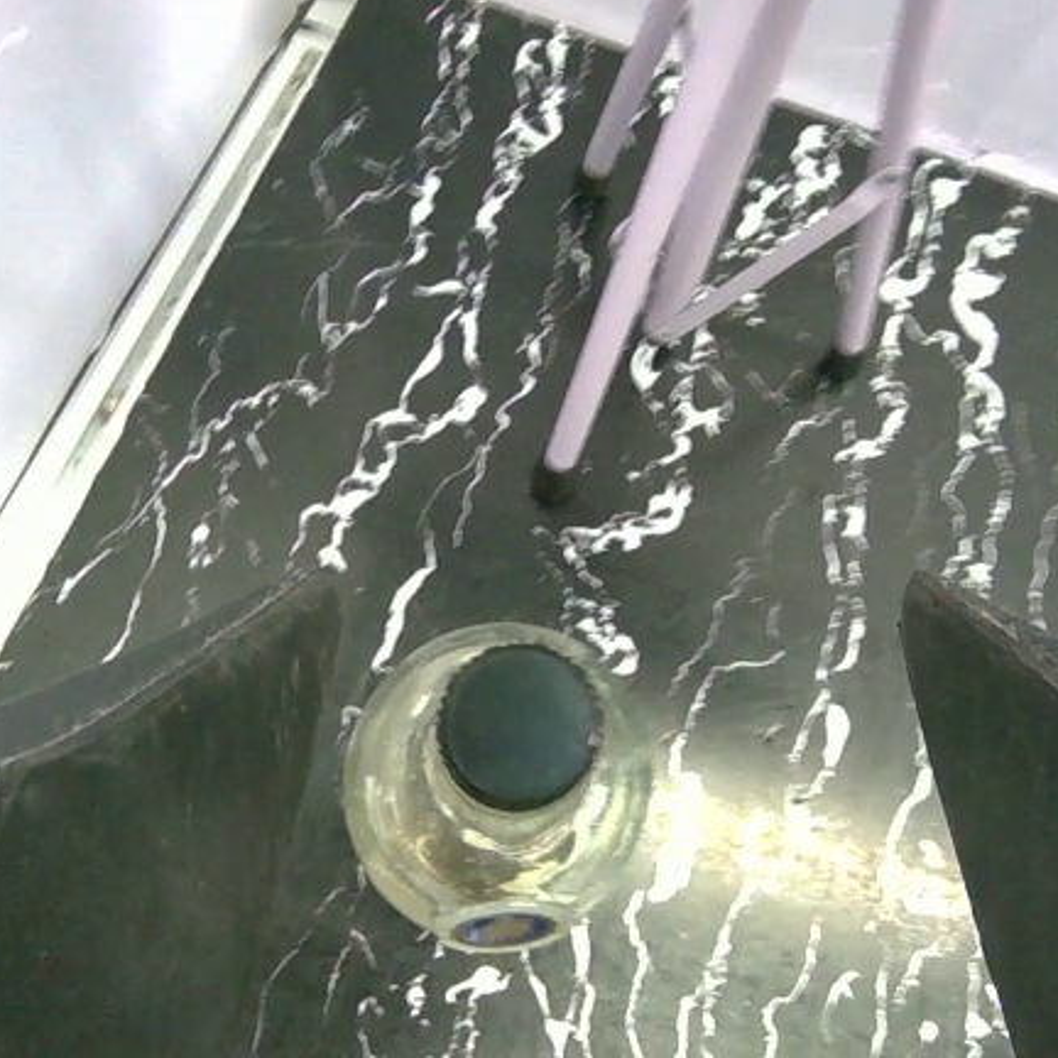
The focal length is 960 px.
How wide is the black cap, so I know how far to open the claw? Roughly is fine. -> around 27 mm
How far away from the viewer does the black cap sit? Roughly is fine. -> around 161 mm
